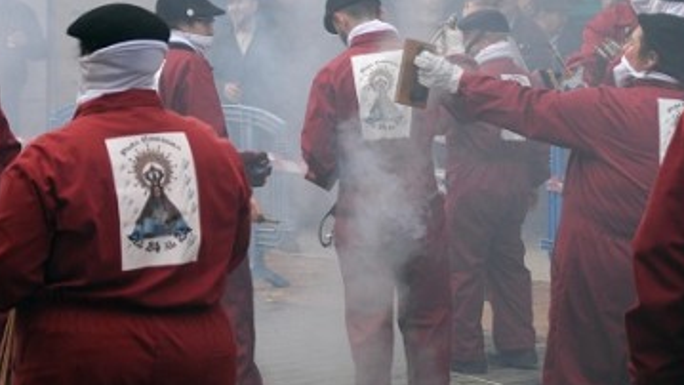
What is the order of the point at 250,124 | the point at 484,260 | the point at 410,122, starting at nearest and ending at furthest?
the point at 410,122
the point at 484,260
the point at 250,124

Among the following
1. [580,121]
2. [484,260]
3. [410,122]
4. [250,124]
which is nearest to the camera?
[580,121]

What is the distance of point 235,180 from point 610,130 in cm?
179

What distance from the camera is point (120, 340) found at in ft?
14.6

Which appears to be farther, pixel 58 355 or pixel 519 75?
pixel 519 75

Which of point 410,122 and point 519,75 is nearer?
point 410,122

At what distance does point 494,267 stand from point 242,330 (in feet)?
6.81

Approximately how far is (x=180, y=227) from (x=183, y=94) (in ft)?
10.6

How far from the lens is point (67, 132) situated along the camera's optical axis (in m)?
4.54

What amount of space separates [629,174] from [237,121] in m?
6.67

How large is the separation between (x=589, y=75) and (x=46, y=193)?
517 cm

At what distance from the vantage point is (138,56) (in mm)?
4662

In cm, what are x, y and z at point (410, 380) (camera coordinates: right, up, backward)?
(27, -75, -744)

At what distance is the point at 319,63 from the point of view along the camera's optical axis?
1449 cm

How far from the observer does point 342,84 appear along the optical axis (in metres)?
7.32

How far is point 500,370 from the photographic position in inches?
367

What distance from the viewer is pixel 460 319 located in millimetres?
9206

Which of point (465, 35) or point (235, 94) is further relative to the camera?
point (235, 94)

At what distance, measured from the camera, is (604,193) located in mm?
6192

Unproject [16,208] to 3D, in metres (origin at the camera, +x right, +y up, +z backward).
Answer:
(-0.77, -0.04, -4.41)

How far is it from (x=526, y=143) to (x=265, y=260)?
3.72m

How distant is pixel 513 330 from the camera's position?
9.41 metres

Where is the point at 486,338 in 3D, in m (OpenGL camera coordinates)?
(0.79, -0.79, -10.14)
